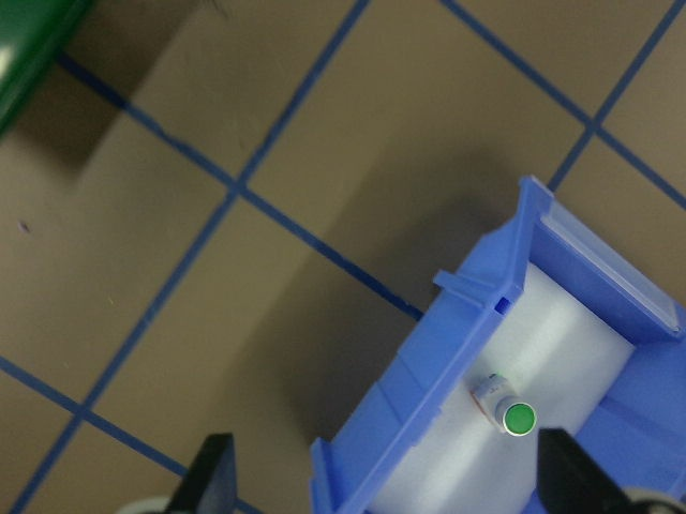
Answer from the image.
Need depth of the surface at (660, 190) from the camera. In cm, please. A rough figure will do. 48
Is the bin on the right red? No, the bin on the right is blue.
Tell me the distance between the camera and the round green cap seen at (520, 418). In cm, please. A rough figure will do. 42
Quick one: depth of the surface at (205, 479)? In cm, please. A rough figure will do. 12
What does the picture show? A small vial with a green top sits in a blue plastic bin on a tan tiled floor with blue lines, with part of a green object at the upper left and dark gripper tips at the bottom edge.
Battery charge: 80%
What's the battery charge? The battery charge is 80%.
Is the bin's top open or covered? Open
